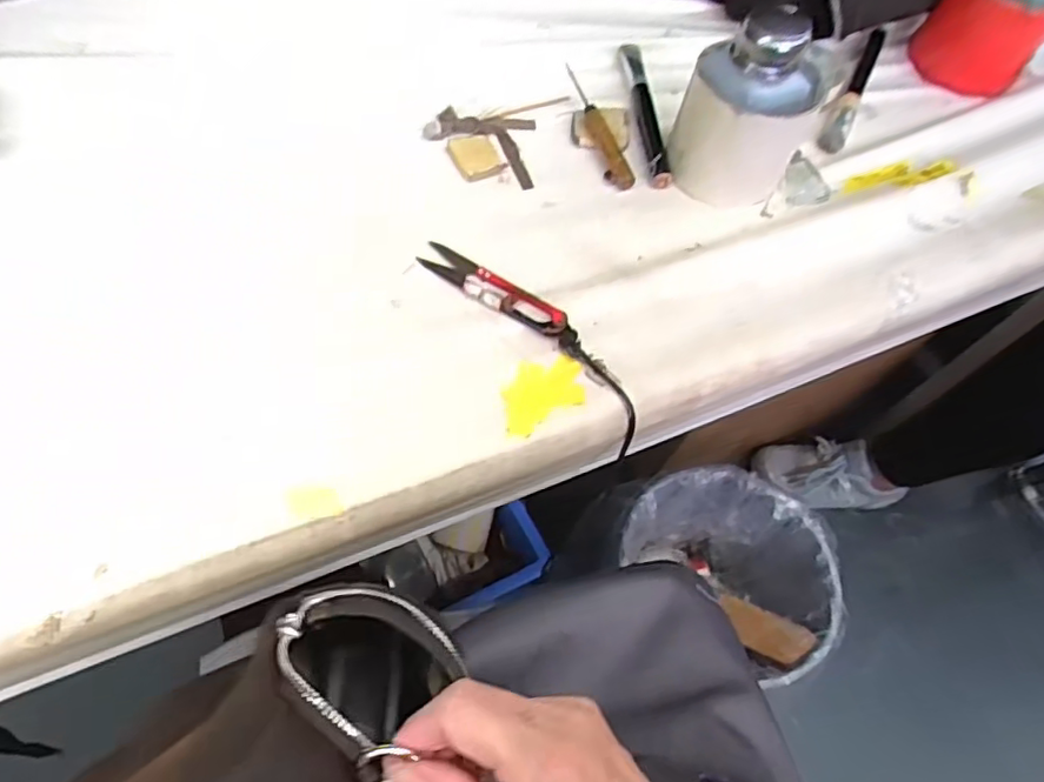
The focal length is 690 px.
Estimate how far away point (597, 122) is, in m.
0.470
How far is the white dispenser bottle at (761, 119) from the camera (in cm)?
42.3
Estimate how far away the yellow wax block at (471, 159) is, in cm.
46.5
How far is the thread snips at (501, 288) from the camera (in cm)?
40.6
